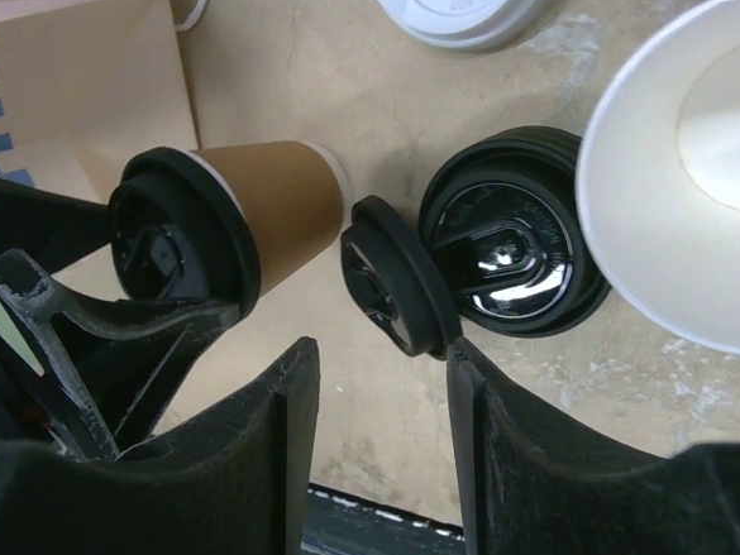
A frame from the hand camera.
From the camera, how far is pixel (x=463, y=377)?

11.2 centimetres

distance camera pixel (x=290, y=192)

26.6 centimetres

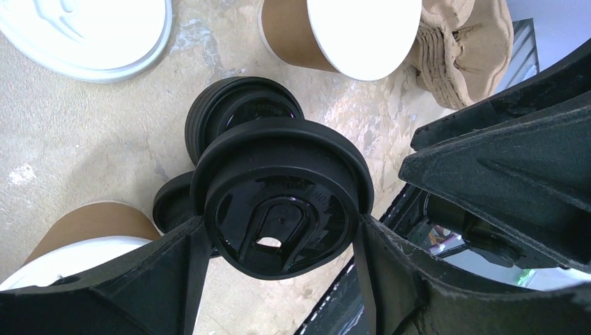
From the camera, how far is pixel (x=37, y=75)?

17.2 centimetres

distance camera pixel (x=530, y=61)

46.7 centimetres

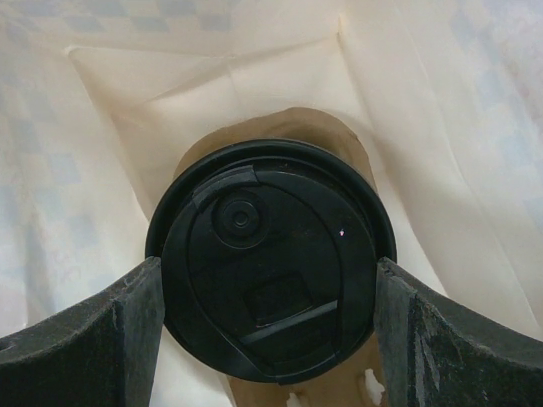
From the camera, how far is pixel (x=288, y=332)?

13.9 centimetres

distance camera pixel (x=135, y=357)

11.0 centimetres

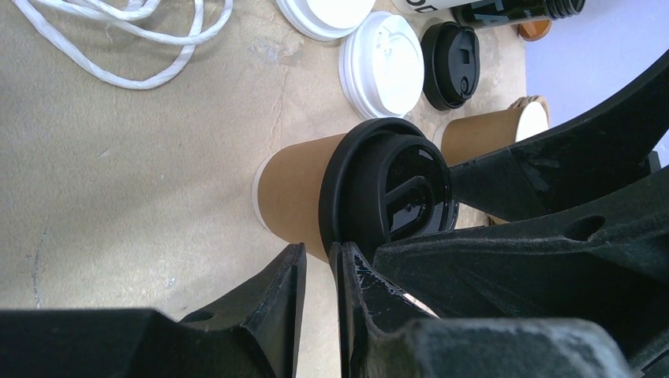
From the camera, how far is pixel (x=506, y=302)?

10.9 centimetres

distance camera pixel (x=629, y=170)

14.1 centimetres

